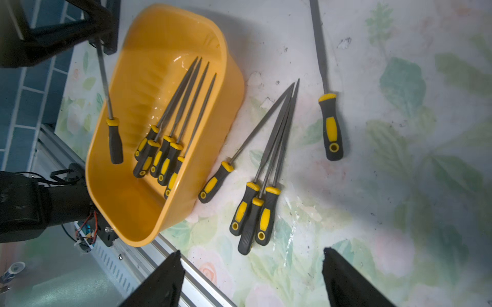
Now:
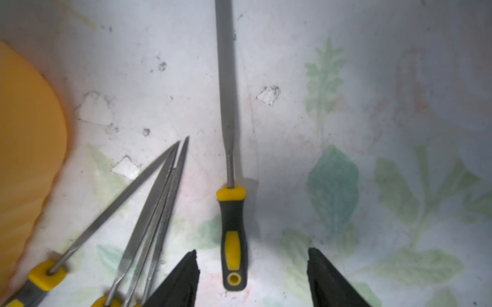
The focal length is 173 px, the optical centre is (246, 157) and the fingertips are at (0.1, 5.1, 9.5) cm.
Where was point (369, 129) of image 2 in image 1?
[421, 39]
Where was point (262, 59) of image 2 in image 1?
[338, 27]
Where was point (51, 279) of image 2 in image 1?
[230, 167]
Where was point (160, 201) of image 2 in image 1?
[285, 115]
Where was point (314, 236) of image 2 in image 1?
[393, 121]
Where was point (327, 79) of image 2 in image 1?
[382, 22]
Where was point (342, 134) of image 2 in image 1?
[400, 48]
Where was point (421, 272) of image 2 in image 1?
out of view
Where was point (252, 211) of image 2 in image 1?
[341, 112]
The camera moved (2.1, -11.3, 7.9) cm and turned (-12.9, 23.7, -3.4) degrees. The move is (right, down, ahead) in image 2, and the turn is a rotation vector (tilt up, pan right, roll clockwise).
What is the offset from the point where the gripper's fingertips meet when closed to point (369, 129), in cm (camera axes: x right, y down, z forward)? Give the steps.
Same point in image 1: (421, 39)
Lens distortion: small, but non-square pixels can throw off triangulation
Estimated depth: about 10.1 cm
Right of the camera = (x - centre x) * depth / focal length = (369 - 246) * 10.1 / 173 = 7.2 cm
Down from the camera = (y - centre y) * depth / focal length = (129 - 157) * 10.1 / 173 = -1.6 cm
From the fingertips = (right, down, depth) - fingertips = (7.2, -1.6, 10.1) - (0.1, 5.1, 9.5) = (7.1, -6.7, 0.6) cm
Between the fingers? no
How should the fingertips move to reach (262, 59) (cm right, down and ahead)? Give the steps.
Same point in image 1: (338, 27)
Lens distortion: small, but non-square pixels can throw off triangulation
Estimated depth: about 9.5 cm
Right of the camera: about 0.9 cm
Down from the camera: about -5.0 cm
From the fingertips = (right, down, depth) - fingertips = (0.9, -5.0, 9.5) - (0.1, 5.1, 9.5) = (0.8, -10.1, 0.0) cm
Between the fingers? no
